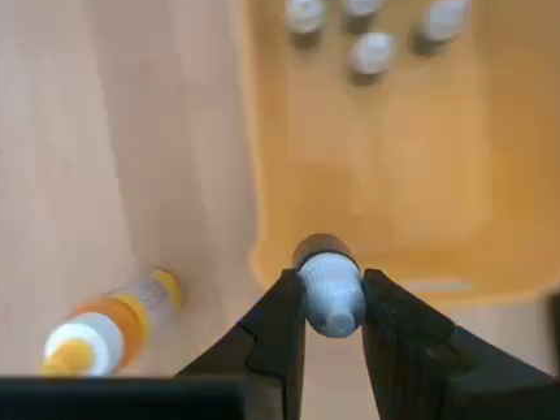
Q: Which one is more distant from the lens: the round white cap at (372, 51) or the yellow bin at (433, 164)?
A: the yellow bin
Q: If you measured straight from the yellow bin at (433, 164) to the round white cap at (372, 51) with a ruler, what would you get in cm?
A: 7.6 cm
Q: How wide must the gripper open to fit around the round white cap at (372, 51) in cm?
A: 2.1 cm
